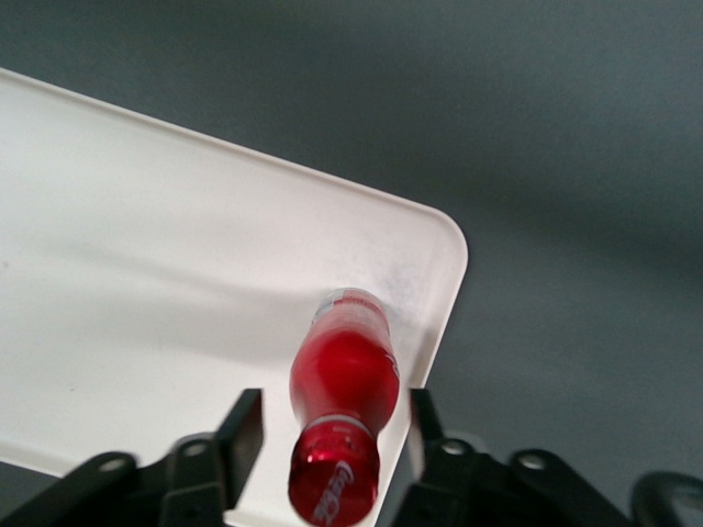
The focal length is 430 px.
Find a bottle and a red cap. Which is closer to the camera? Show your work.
Bottle: at (345, 381), depth ~ 16.6 cm
Red cap: at (333, 482), depth ~ 12.0 cm
Comparison: 12.0 < 16.6
Closer to the camera: red cap
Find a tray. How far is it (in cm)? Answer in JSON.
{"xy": [171, 255], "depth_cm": 29.7}
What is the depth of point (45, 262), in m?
0.295
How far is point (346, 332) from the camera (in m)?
0.191
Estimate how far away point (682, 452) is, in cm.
32.2
